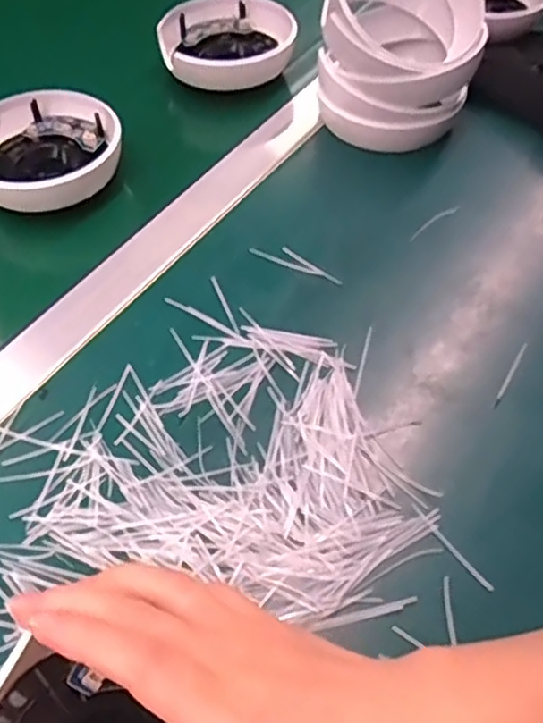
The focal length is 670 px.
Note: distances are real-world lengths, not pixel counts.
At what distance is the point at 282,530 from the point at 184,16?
48.7 centimetres

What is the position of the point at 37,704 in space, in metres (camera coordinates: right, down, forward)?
(-0.084, 0.124, 0.232)

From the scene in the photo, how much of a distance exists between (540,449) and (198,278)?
237 millimetres

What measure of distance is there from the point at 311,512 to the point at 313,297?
6.12 inches

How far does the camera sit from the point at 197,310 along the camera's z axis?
43.7cm

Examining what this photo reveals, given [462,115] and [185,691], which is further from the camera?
[462,115]

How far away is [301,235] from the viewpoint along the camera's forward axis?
0.479 metres

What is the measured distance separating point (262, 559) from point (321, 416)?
91 millimetres

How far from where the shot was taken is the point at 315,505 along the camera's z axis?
0.351m

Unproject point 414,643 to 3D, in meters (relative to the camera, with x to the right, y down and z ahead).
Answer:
(0.067, 0.131, 0.311)

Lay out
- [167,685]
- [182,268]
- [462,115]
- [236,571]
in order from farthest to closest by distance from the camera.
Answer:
[462,115], [182,268], [236,571], [167,685]

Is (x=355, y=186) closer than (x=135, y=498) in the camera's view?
No

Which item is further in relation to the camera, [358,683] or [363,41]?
[363,41]

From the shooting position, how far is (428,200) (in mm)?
515

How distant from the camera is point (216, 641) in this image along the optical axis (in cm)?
22.5

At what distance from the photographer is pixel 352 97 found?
0.514 metres

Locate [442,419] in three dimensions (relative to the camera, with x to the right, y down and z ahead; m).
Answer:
(0.098, 0.034, 0.390)

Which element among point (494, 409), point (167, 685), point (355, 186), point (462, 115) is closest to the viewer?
point (167, 685)

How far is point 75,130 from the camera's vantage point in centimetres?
52.7

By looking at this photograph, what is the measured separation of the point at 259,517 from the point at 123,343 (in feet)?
0.482

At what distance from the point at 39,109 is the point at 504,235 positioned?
1.205ft

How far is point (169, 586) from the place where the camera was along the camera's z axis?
9.59 inches

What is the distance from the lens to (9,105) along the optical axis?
1.708 ft
